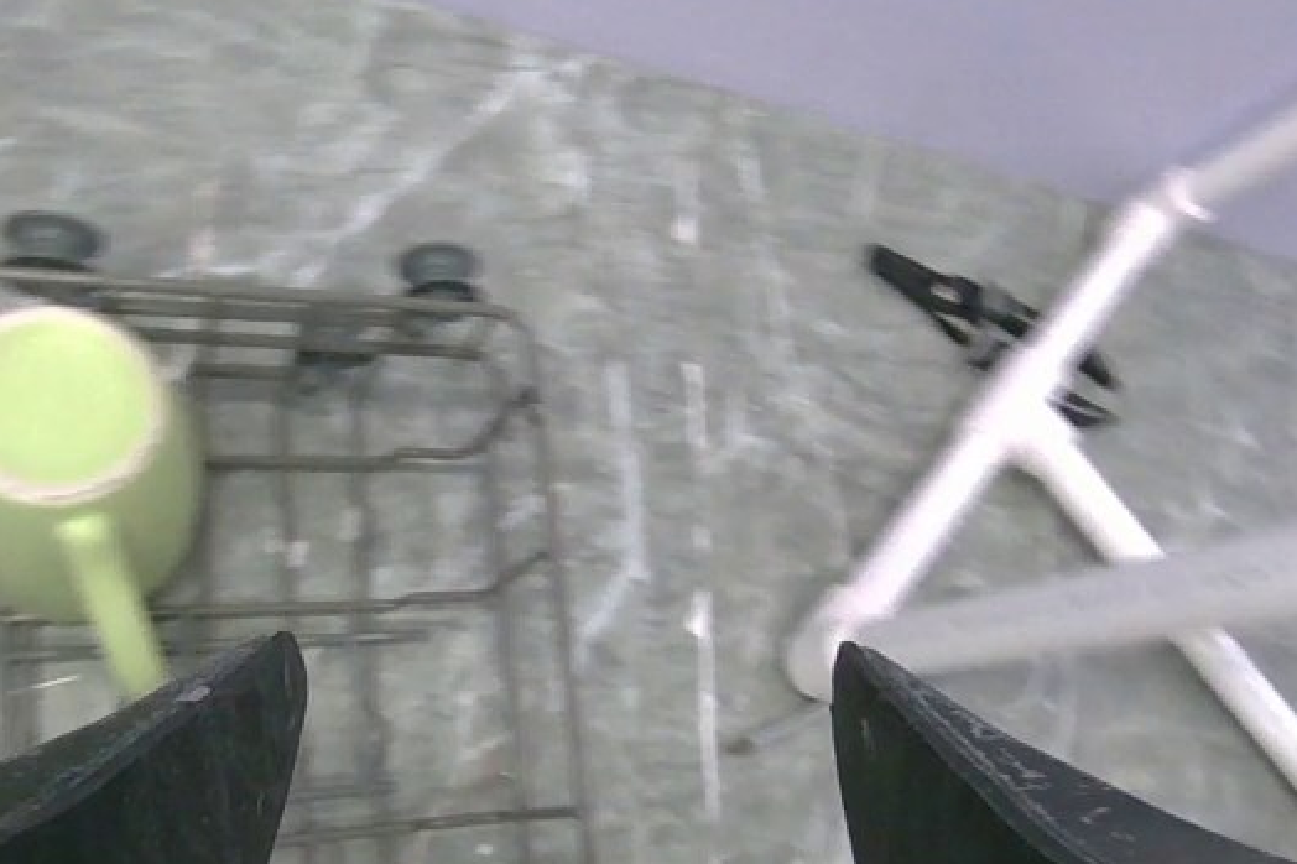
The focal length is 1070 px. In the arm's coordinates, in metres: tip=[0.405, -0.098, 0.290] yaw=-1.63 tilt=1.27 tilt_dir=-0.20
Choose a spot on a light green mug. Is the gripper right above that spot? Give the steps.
Light green mug: at (53, 432)
Where the gripper would land: (275, 820)
Error right in the picture: about -0.084 m
Error up in the picture: about 0.086 m
Picture right, in the arm's axes = (cos(yaw), sin(yaw)) = (cos(-1.63), sin(-1.63)) = (-0.059, -0.998)
Picture up, in the arm's axes = (-sin(yaw), cos(yaw)) = (0.998, -0.059)
Move = error right * picture right + error up * picture up = -0.084 * (-0.059, -0.998) + 0.086 * (0.998, -0.059) = (0.091, 0.079) m
Target = tip + move = (0.405, -0.098) + (0.091, 0.079) = (0.496, -0.019) m
Distance to move = sqrt(0.091^2 + 0.079^2) = 0.121 m
Lined up (within 0.02 m)? 0.121 >= 0.02, so no
